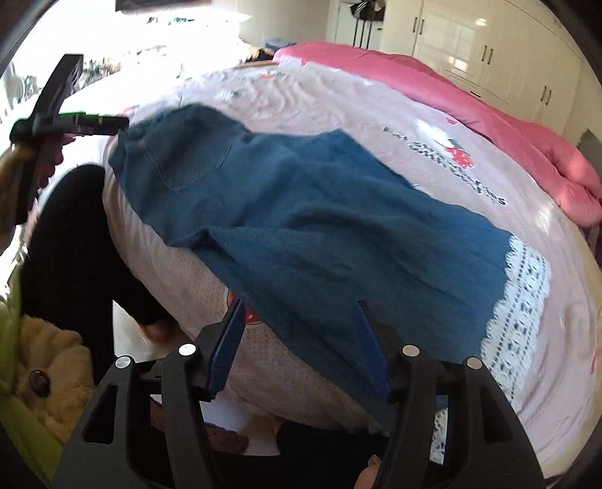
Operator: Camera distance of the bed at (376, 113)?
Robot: 16.6 in.
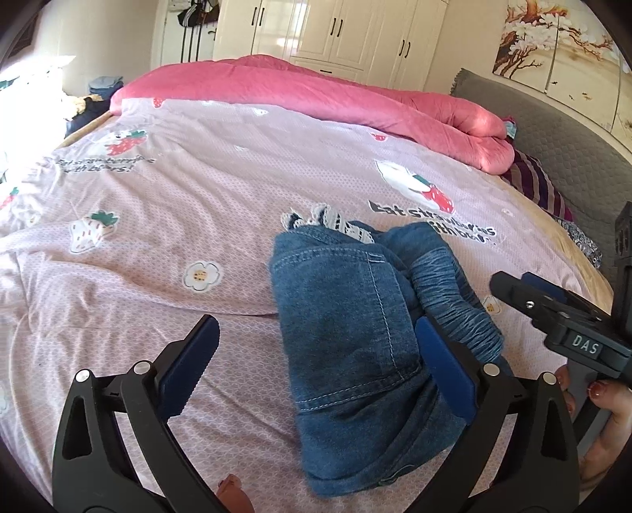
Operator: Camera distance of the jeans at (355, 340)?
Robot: 4.7 in.
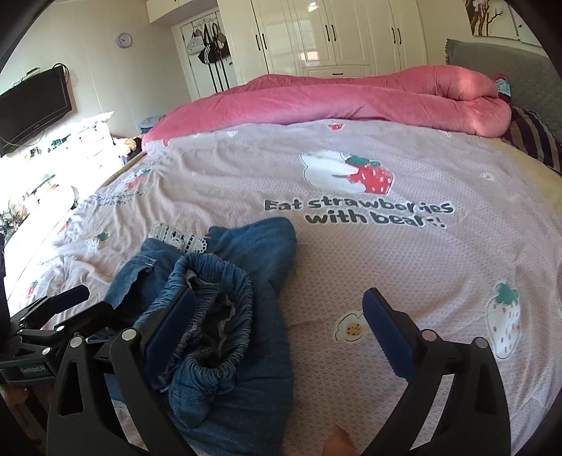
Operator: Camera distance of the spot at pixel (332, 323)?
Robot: 6.2 in.
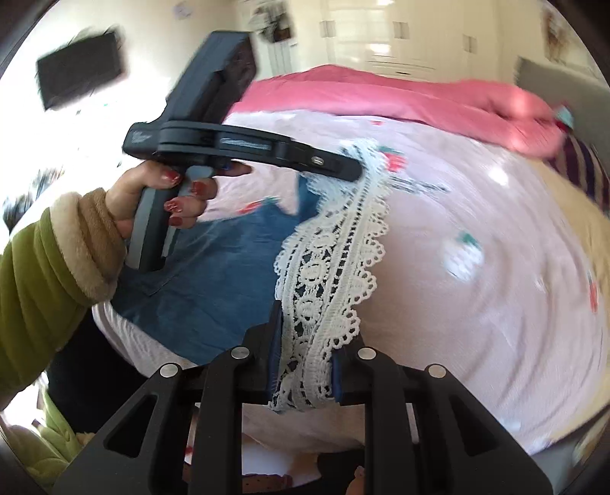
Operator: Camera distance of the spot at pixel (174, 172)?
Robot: 5.7 in.
